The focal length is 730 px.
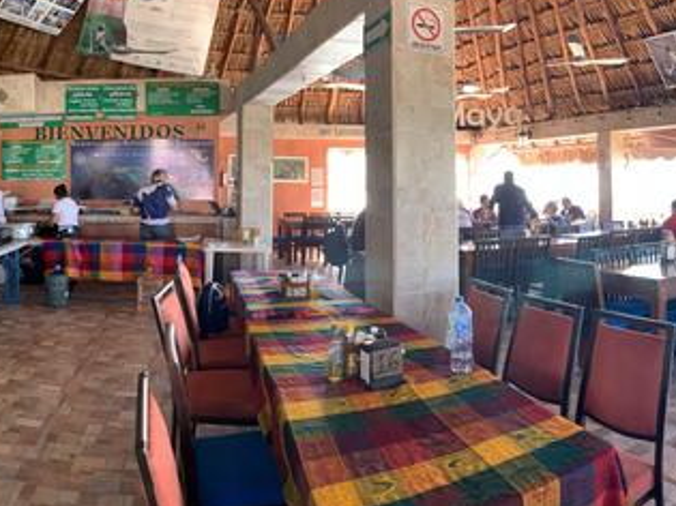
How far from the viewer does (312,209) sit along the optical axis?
624 inches

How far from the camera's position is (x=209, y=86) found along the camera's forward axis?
9.33 meters

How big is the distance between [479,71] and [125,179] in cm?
705

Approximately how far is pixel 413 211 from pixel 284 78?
2863mm

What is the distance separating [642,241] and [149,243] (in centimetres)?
528

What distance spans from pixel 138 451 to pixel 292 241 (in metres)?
10.3

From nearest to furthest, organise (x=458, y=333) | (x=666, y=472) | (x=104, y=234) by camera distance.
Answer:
(x=458, y=333), (x=666, y=472), (x=104, y=234)

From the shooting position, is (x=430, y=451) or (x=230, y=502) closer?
(x=430, y=451)

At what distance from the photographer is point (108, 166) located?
9.92 meters

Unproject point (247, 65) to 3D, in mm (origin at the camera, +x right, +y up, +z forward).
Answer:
(-1554, 3137, 12077)

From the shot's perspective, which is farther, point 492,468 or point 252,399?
point 252,399

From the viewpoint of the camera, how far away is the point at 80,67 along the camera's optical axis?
994 cm

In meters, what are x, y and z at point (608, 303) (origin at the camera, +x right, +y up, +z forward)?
(1.88, -0.36, 5.39)

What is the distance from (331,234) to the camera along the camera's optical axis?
378 inches

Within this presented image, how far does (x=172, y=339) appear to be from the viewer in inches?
91.6

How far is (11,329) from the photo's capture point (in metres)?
6.28

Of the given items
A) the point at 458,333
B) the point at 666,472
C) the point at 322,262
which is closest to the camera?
the point at 458,333

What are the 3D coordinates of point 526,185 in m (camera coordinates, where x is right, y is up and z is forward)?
(4.33, 1.59, 17.66)

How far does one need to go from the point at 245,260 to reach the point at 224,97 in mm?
2588

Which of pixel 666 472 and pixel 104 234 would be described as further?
pixel 104 234

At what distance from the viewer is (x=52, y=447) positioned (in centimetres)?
345

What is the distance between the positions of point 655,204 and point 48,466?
50.5 feet

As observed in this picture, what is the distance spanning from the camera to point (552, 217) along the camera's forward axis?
464 inches
